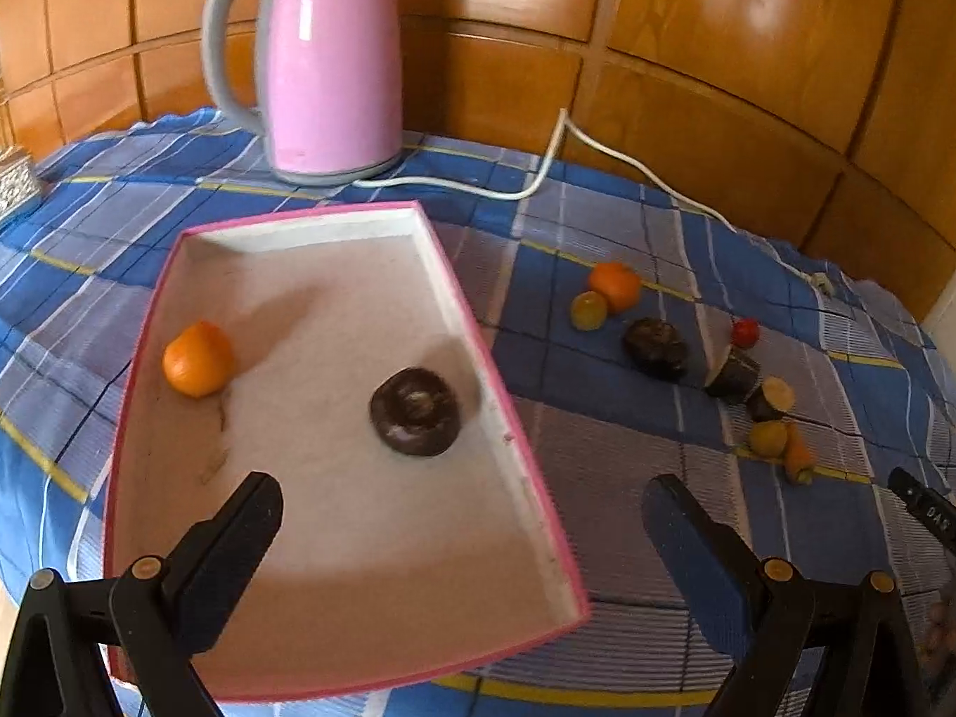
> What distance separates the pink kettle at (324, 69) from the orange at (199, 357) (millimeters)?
278 millimeters
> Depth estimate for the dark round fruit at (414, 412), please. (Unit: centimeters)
It's roughly 19.6 centimeters from the lens.
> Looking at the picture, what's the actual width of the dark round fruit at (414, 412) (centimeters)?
Close to 4.1 centimeters.
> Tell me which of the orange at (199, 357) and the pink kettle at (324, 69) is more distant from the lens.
The pink kettle is further away.
